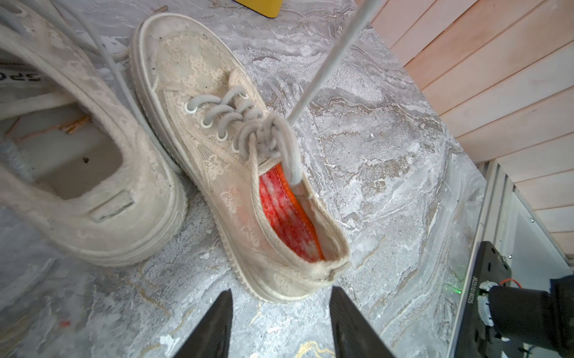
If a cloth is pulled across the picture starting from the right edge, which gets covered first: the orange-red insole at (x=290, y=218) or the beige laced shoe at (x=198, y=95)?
the orange-red insole
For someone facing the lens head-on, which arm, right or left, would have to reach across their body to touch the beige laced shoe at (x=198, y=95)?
left
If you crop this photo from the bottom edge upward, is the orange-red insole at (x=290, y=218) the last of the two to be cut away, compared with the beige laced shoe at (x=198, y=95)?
no
